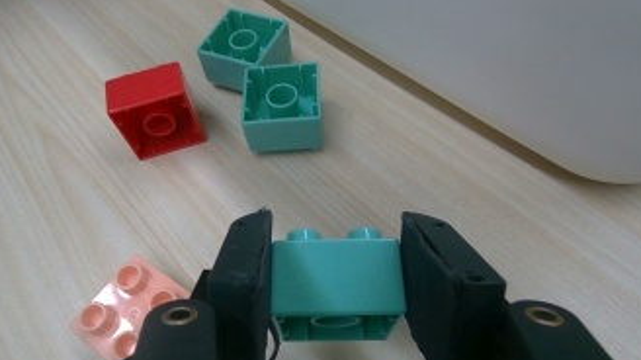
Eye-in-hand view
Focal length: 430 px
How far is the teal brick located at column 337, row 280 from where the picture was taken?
Roughly 9.6 centimeters.
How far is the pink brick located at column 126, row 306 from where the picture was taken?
Roughly 13.9 centimeters.
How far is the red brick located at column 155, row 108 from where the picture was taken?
Roughly 17.3 centimeters.
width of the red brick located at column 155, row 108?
Roughly 3.2 centimeters.
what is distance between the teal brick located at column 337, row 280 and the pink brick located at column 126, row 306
Roughly 8.0 centimeters.
